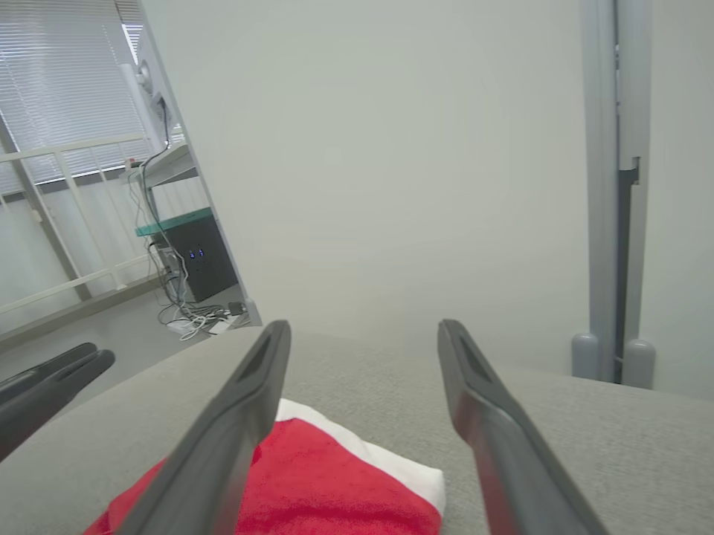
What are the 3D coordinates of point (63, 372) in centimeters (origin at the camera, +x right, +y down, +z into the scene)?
(-19.0, 6.8, 22.5)

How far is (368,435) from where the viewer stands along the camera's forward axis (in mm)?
286

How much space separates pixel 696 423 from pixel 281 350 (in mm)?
310

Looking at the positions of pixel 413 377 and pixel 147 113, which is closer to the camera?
pixel 413 377

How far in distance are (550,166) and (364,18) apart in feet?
1.288

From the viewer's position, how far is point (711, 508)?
17.6 cm

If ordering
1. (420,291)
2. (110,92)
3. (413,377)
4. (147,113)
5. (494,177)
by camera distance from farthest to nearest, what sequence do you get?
(110,92) → (147,113) → (420,291) → (494,177) → (413,377)

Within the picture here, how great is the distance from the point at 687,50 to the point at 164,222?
2115 millimetres

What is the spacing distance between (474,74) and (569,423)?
1.645ft

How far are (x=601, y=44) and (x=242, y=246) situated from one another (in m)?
0.960

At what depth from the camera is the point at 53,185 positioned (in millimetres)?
2449

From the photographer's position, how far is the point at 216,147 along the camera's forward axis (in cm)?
102.1

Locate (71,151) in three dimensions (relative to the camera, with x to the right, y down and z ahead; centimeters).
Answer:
(-197.1, -79.8, 251.3)

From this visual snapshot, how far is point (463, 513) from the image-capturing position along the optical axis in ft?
0.664

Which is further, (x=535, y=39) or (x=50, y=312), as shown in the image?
(x=50, y=312)

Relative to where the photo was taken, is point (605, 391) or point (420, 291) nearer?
point (605, 391)

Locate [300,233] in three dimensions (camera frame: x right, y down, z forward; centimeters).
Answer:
(-14.9, -8.6, 94.0)

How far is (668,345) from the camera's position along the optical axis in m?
0.516

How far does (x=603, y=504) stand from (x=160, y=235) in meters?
2.203

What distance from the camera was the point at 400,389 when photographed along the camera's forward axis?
0.343 m

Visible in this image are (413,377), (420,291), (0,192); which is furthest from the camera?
(0,192)

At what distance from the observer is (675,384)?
0.525m

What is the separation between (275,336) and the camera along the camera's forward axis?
0.096 metres
